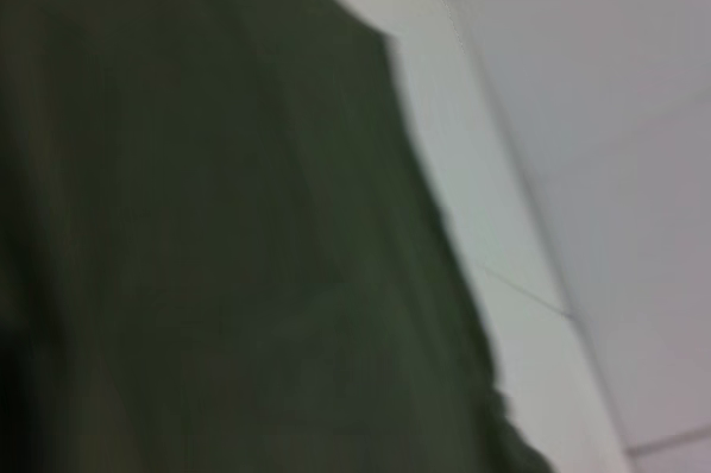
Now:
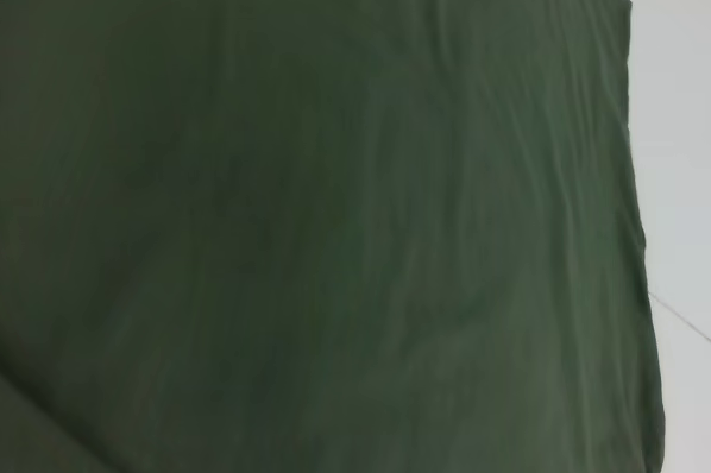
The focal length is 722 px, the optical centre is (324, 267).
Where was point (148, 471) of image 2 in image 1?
[179, 382]
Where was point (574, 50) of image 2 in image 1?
[383, 84]
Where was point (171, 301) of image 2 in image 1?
[166, 276]
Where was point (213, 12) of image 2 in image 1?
[144, 84]
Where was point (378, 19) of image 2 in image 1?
[247, 77]
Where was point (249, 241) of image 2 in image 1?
[202, 235]
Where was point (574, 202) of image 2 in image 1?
[407, 194]
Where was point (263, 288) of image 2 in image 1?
[218, 265]
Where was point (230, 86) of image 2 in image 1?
[166, 133]
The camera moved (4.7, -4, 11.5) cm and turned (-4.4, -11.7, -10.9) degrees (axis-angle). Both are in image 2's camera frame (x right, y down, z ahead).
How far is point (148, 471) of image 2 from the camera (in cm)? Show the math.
Match in image 1: (179, 382)
Lens distortion: small
With the camera's turn undone = (179, 382) rotated by (4.4, 11.7, 10.9) degrees = (315, 309)
Disparity in x = 315 − 148 = 167 px
Pixels from centre = 315 − 324 = -9 px
Depth = (focal length × move right − pixels from centre × move ahead) / disparity = (722 × 4.7 − (-9) × 11.5) / 167 = (3393.4 − (-103.5)) / 167 = 3496.9 / 167 = 20.9 cm
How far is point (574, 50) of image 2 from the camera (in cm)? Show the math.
Match in image 1: (383, 84)
Lens distortion: small
With the camera's turn undone = (383, 84) rotated by (4.4, 11.7, 10.9) degrees = (581, 44)
Disparity in x = 581 − 574 = 7 px, too small to triangulate
Depth by eye ≈ 51.5 cm
